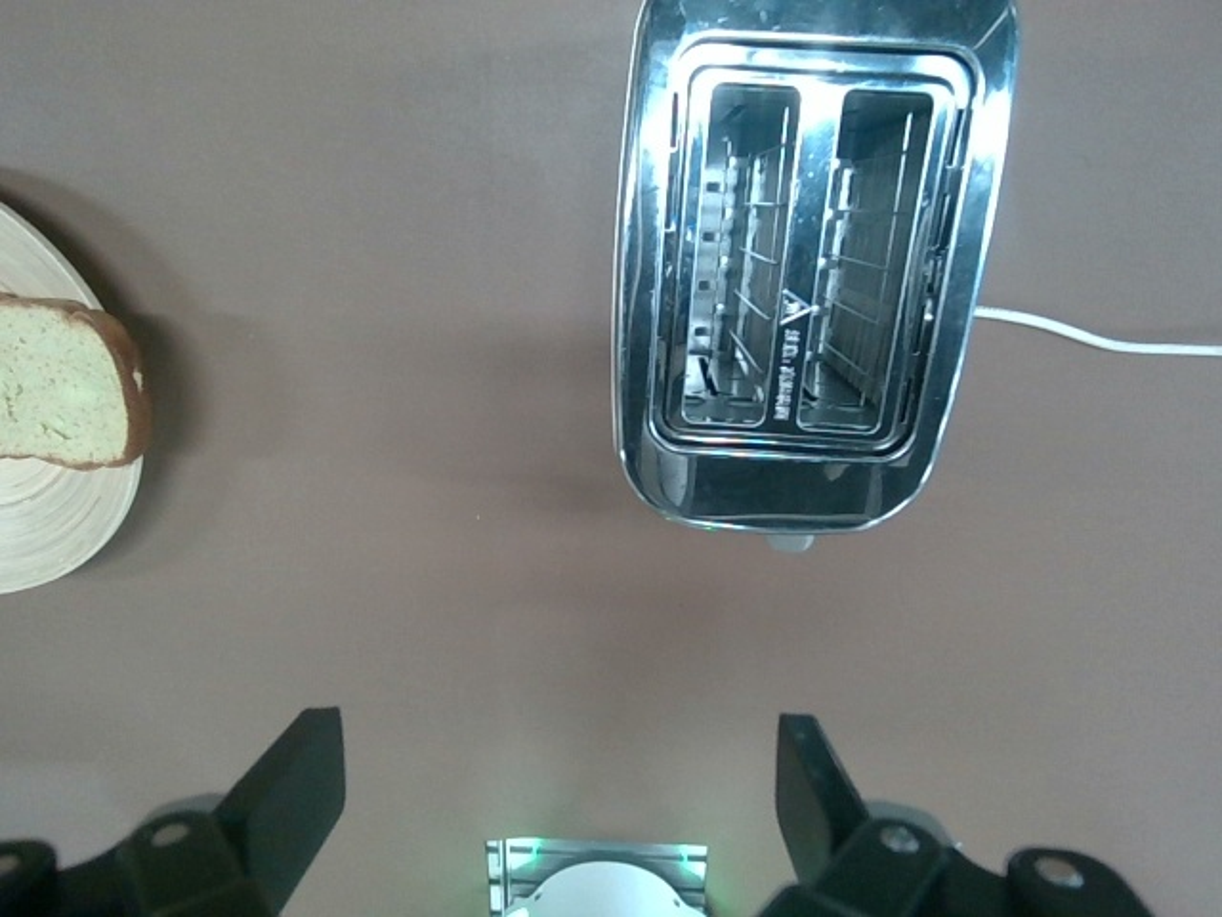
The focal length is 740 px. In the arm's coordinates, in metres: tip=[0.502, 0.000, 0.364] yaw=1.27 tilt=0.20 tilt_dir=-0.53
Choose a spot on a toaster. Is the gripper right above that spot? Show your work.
Toaster: at (816, 142)
Going straight down, the gripper lands at: (618, 386)
Gap right in the image ≈ 0.087 m
Gap up in the image ≈ 0.139 m
Image right, in the arm's axes = (cos(yaw), sin(yaw)) = (cos(1.27), sin(1.27)) = (0.296, 0.955)
Image up, in the arm's axes = (-sin(yaw), cos(yaw)) = (-0.955, 0.296)
Move = gap right × image right + gap up × image up = 0.087 × (0.296, 0.955) + 0.139 × (-0.955, 0.296) = (-0.107, 0.124) m
Target = tip + move = (0.502, 0.000) + (-0.107, 0.124) = (0.395, 0.124) m
Distance to move = √((-0.107)² + 0.124²) = 0.164 m
Lined up (within 0.02 m)? 0.164 ≥ 0.02, so no
